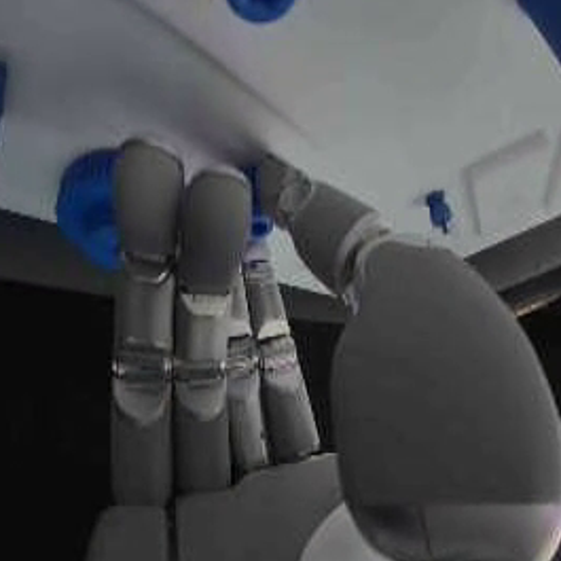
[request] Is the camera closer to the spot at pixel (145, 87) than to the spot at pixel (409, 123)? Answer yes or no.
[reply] Yes
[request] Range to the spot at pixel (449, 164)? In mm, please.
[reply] 127mm
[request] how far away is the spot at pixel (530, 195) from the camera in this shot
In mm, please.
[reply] 151mm
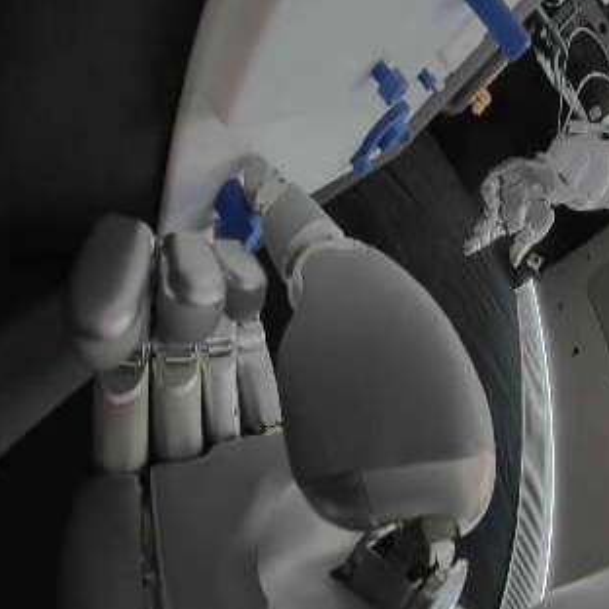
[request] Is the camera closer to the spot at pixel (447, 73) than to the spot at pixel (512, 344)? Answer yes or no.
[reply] Yes
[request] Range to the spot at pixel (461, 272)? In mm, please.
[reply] 1497mm
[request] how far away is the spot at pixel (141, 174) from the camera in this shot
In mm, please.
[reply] 78mm
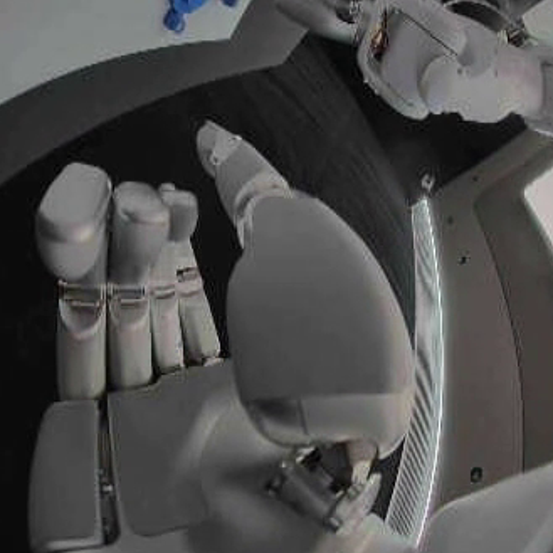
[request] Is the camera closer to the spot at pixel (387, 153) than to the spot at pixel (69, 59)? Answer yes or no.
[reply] No
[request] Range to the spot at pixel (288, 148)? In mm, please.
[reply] 1029mm
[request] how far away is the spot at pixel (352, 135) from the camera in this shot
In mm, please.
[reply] 1721mm
